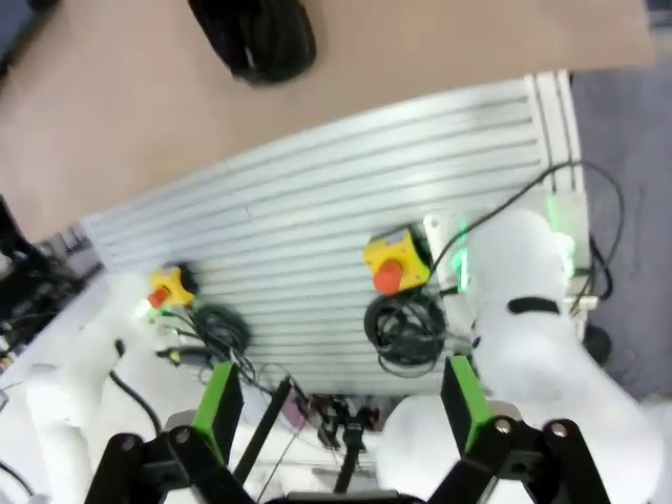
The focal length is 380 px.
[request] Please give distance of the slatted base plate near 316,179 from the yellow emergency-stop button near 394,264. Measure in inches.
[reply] 6.9
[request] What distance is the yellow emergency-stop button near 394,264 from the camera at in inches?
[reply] 21.0
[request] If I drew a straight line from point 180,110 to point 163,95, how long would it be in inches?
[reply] 1.3
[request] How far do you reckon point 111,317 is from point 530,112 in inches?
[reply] 34.3
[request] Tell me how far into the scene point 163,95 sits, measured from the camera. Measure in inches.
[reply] 16.3
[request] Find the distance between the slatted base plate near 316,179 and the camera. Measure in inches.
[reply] 22.7
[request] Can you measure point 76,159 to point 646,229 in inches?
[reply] 66.5
